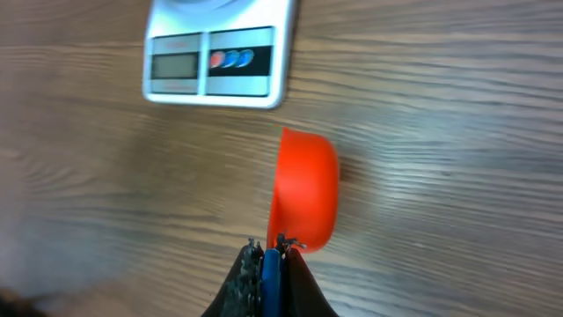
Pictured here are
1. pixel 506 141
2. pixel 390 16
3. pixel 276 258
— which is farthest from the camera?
pixel 390 16

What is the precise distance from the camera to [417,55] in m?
0.195

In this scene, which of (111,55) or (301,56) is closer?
(301,56)

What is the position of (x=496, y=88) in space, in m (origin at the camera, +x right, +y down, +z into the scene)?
(0.134, -0.042, 0.174)

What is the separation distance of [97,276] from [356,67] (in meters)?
0.346

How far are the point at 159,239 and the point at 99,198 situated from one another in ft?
0.345

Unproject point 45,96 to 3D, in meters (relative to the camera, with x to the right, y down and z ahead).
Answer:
(-0.331, -0.085, 0.401)

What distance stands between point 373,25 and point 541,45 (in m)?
0.100

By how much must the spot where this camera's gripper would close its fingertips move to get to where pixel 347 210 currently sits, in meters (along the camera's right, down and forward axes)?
(0.049, 0.004, 0.111)

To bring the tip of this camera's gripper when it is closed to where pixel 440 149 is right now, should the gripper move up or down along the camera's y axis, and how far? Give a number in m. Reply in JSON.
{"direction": "up", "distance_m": 0.040}

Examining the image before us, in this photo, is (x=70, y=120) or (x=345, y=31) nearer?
(x=345, y=31)

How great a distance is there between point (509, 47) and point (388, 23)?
76 millimetres

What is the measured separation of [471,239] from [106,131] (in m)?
0.366

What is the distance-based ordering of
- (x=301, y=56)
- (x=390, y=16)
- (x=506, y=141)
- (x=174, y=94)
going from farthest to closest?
(x=174, y=94) → (x=301, y=56) → (x=390, y=16) → (x=506, y=141)

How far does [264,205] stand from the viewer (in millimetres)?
235

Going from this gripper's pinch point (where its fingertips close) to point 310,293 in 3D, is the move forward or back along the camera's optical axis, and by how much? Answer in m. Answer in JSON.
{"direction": "back", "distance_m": 0.032}

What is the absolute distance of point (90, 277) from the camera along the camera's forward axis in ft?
1.058

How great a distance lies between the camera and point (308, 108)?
0.742 feet

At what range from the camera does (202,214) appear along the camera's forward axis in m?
0.262

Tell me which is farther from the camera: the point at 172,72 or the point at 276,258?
the point at 172,72

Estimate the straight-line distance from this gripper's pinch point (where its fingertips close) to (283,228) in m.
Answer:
0.027

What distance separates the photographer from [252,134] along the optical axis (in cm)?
24.6

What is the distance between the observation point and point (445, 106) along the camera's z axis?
0.607 ft

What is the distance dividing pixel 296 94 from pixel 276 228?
142 mm

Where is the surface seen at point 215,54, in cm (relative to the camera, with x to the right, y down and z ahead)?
(-5.6, -8.9, 24.7)

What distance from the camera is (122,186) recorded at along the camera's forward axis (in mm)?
312

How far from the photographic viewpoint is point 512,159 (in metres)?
0.167
